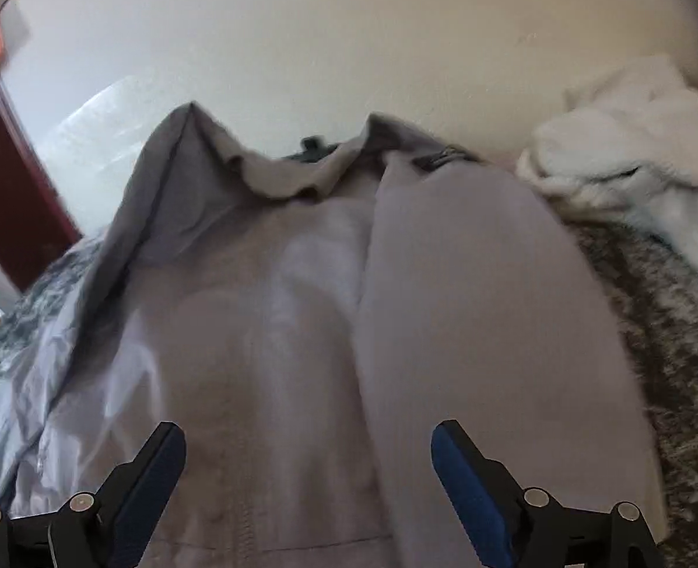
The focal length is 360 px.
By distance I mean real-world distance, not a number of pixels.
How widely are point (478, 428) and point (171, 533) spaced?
198 mm

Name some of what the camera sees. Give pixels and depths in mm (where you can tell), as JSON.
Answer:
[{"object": "light grey jacket", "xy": [272, 344]}, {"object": "white wall", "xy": [318, 23], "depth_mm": 493}, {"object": "white fluffy garment", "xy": [656, 128]}, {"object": "black-and-white patterned bedspread", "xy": [697, 402]}]

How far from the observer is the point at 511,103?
52.3cm

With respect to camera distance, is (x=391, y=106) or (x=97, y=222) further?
(x=97, y=222)

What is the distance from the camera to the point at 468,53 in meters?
0.48

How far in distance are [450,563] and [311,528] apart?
0.08 m

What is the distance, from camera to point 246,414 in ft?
0.76

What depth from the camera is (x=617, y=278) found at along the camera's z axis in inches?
10.34

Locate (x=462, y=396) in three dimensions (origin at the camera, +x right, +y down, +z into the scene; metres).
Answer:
(0.062, 0.058, 0.181)

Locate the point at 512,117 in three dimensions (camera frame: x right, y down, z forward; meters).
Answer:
(0.289, -0.298, 0.538)

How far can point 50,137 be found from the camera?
67.0cm

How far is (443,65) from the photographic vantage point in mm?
510

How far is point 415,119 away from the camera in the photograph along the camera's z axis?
1.930ft

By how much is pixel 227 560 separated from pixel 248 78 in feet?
2.31

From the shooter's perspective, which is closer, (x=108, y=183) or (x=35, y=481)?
(x=35, y=481)

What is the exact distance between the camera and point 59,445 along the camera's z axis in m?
0.23

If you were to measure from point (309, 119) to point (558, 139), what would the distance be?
1.434ft

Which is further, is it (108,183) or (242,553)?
(108,183)
